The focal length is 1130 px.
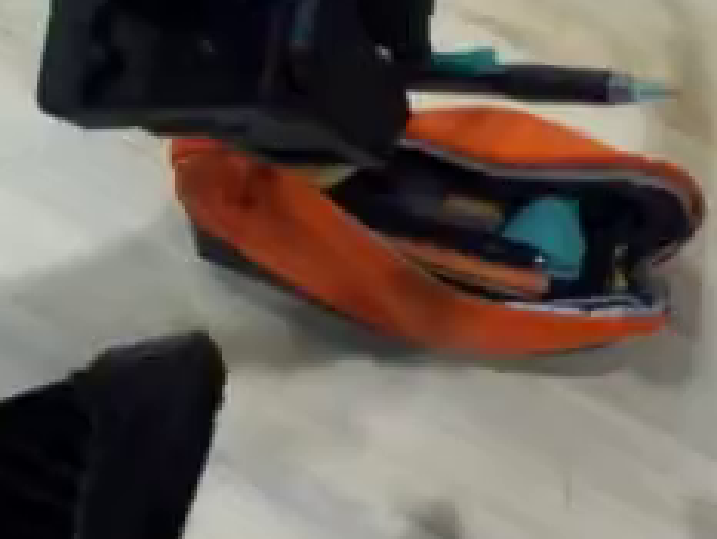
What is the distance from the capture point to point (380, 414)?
0.518 metres

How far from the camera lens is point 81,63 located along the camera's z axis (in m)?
0.260

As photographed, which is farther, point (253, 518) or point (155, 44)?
point (253, 518)

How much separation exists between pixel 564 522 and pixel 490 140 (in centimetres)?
17.7

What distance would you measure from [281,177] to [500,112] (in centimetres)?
9.4

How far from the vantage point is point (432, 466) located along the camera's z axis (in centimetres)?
51.1

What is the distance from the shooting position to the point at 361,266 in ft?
1.590

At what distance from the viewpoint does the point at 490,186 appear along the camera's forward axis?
0.499m

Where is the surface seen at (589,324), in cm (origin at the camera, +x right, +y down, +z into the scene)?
(9.7, 2.3, 46.6)

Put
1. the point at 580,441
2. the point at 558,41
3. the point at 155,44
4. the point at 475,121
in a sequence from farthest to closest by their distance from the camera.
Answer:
the point at 558,41, the point at 580,441, the point at 475,121, the point at 155,44

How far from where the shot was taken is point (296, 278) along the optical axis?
1.639ft

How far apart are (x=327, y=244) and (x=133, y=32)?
0.760ft

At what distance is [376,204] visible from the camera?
50.6cm

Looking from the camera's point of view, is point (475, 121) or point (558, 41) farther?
point (558, 41)

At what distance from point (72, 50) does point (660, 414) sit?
34.0cm

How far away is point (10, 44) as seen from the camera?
57.2cm

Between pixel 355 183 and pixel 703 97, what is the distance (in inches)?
7.10

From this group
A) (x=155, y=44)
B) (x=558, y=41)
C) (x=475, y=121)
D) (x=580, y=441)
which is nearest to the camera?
(x=155, y=44)

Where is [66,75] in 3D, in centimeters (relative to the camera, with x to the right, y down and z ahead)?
(-6.5, -4.4, 26.2)

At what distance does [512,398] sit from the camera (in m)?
0.515

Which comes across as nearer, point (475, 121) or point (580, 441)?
point (475, 121)

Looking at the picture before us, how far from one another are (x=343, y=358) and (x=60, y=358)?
0.426 ft

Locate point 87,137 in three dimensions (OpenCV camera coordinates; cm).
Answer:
(-12.9, -6.4, 55.9)
